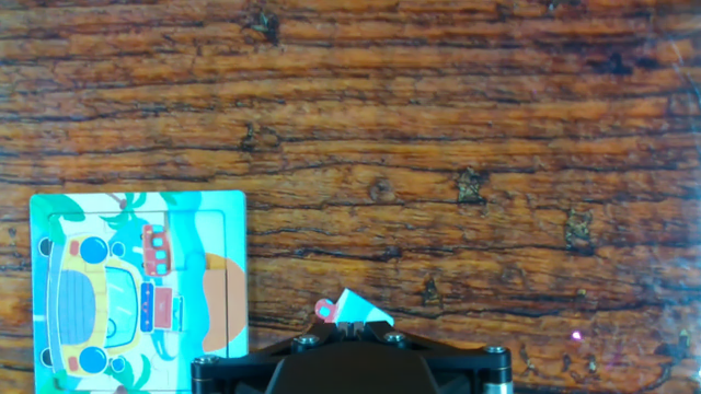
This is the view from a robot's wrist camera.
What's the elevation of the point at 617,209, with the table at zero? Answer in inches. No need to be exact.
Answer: Approximately 0 inches.
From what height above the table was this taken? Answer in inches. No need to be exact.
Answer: Approximately 13 inches.
